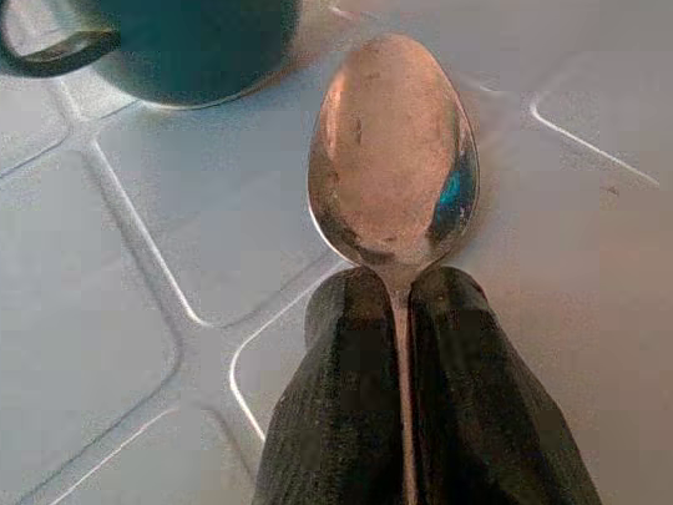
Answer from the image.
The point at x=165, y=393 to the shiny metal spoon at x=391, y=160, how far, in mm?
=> 73 mm.
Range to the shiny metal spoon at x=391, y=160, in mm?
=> 121 mm.
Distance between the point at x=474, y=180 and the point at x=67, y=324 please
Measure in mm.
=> 105 mm.
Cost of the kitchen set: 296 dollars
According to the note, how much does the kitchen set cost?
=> The kitchen set costs 296 dollars.
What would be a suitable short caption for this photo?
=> Metal spoon between gripper fingers
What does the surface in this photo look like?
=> It is a pale grey surface with a pattern of rounded, tile-like shapes.
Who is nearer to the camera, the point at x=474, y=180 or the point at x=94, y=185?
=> The point at x=474, y=180.
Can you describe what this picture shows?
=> A shiny metal spoon sits between two dark gripper fingers, with part of a dark teal cup-like object with a handle at the top left.
